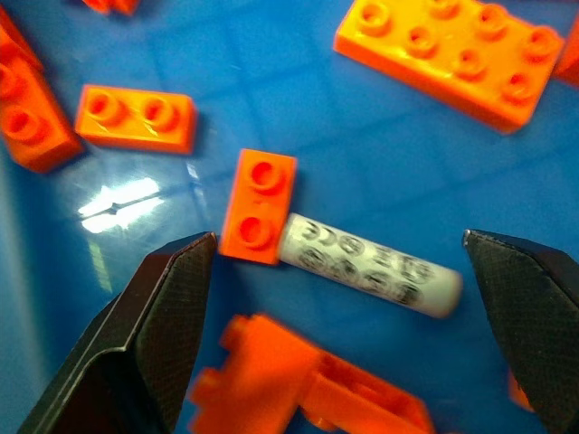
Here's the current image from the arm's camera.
Is the small orange block located at column 258, row 205 nearer than 200 mm to the camera or not?
A) No
B) Yes
B)
Tell me how far into the scene pixel column 195, row 36 sits, measured from the camera.
A) 117 mm
B) 243 mm
C) 503 mm
D) 1042 mm
A)
What's the range from the camera to pixel column 496, row 78?
A) 107 mm
B) 226 mm
A)
For this image, is pixel column 403, row 107 less than 70 mm away from the camera?
A) No
B) Yes
A)
For the log: distance between the small orange block located at column 258, row 205 and pixel column 496, row 78?
A) 162 mm
B) 115 mm
C) 82 mm
D) 228 mm
C)
Pixel column 504, row 323: more than 200 mm from the lens or not?
A) Yes
B) No
B)
Estimate depth: pixel column 35, row 89.
A) 147 mm
B) 71 mm
C) 103 mm
D) 50 mm
C)
I want to know how far pixel column 474, row 274 is from the camera.
A) 96 mm
B) 164 mm
A)
